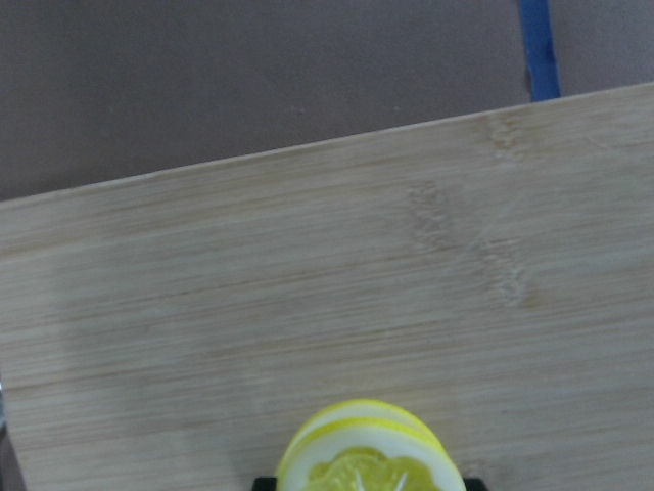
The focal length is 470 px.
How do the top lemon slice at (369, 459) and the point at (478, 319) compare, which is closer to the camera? The top lemon slice at (369, 459)
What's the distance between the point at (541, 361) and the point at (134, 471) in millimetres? Around 152 mm
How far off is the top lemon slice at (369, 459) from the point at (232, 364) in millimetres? Around 62 mm
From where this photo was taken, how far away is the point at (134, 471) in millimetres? Around 174 mm
